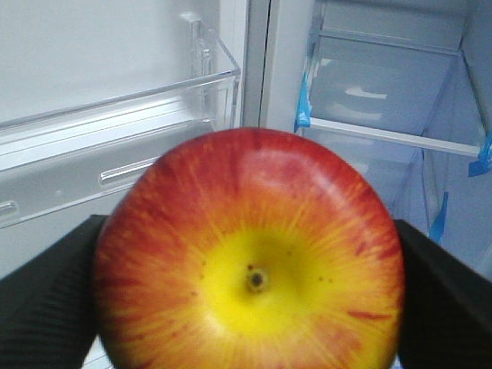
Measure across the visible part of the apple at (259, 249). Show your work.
Physical size ≈ 6.5 cm
Edges: (97, 249), (400, 249)
Size in the image = 400 - 97 = 303 px
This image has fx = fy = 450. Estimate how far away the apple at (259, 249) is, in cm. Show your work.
Distance from the camera = focal length * physical size / size in the image = 450 * 6.5 / 303 = 9.7 cm
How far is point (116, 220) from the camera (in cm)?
9.7
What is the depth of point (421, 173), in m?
1.125
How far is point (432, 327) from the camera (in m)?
0.074
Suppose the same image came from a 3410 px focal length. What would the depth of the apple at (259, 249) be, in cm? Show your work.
Distance from the camera = focal length * physical size / size in the image = 3410 * 6.5 / 303 = 73.2 cm
